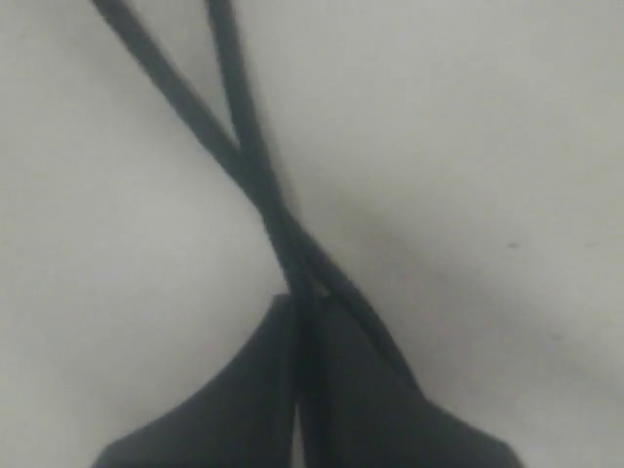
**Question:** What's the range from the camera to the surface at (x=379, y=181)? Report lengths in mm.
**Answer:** About 124 mm.

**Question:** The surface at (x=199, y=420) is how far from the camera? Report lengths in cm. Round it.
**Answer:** Roughly 6 cm from the viewpoint.

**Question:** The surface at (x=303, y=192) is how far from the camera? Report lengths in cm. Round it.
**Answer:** It's 13 cm away.

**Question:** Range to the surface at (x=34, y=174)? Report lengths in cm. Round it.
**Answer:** Depth: 14 cm.

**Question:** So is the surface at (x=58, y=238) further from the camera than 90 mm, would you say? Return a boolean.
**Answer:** true

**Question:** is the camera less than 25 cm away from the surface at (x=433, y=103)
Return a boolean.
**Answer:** true

